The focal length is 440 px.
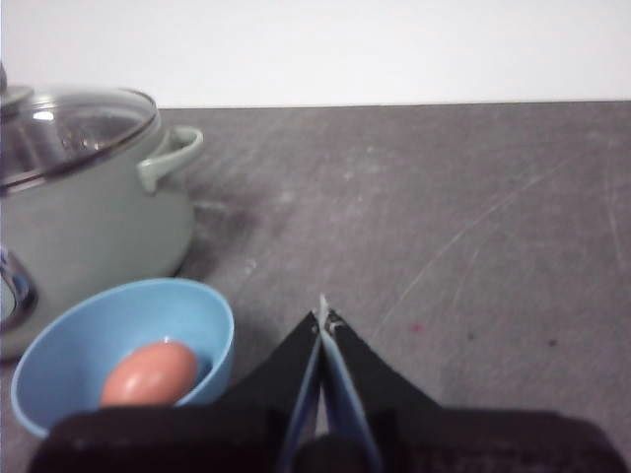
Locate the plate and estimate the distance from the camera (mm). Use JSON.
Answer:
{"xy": [129, 340], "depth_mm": 303}

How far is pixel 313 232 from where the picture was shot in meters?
0.441

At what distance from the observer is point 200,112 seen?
2.635 feet

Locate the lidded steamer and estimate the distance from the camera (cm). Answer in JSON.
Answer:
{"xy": [94, 222], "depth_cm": 29.1}

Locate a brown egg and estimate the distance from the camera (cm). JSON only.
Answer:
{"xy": [151, 372], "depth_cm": 26.3}

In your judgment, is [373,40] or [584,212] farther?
[373,40]

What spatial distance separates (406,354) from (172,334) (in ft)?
0.534

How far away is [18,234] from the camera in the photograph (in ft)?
0.859

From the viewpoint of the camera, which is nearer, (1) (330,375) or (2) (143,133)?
(1) (330,375)

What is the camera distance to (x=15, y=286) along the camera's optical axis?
10.50 inches

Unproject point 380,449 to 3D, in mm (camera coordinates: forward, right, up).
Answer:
(68, 9, -33)

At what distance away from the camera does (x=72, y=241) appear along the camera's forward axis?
0.283 meters

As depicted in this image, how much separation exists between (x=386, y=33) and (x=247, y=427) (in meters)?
0.736

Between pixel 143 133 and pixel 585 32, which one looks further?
pixel 585 32

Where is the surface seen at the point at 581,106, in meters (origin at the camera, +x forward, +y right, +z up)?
(0.660, 0.381, 0.190)

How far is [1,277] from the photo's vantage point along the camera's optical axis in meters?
0.257

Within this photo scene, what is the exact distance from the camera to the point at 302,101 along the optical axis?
2.584ft

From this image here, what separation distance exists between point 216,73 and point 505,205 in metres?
0.568

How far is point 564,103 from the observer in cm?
67.5

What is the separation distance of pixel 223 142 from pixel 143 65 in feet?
0.933
